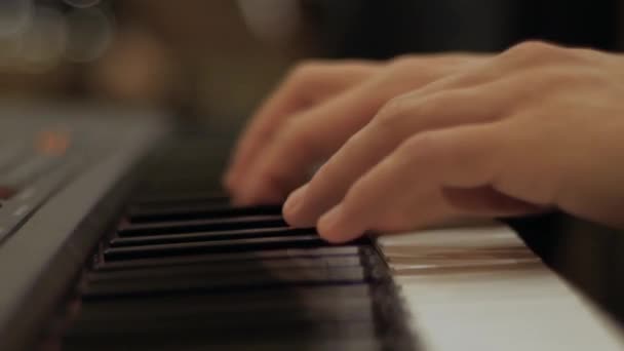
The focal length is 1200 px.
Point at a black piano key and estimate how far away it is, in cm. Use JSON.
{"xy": [237, 313], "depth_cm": 34.5}
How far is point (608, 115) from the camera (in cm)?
39.6
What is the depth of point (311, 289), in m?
0.359
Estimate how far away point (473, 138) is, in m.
0.385
